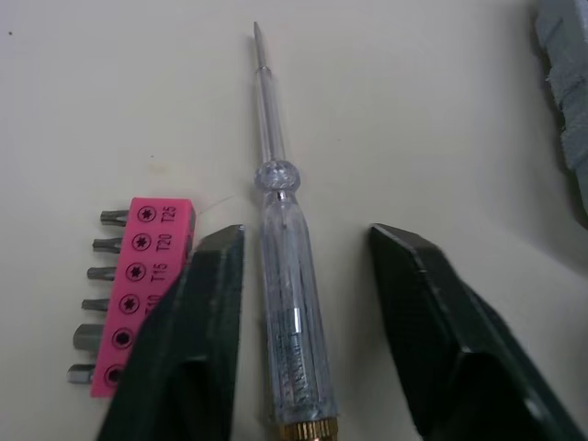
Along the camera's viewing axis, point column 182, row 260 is 9 centimetres out.
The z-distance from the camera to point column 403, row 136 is 11 centimetres.
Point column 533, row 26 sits 12 centimetres from the camera.
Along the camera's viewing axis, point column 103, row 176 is 10 centimetres out.
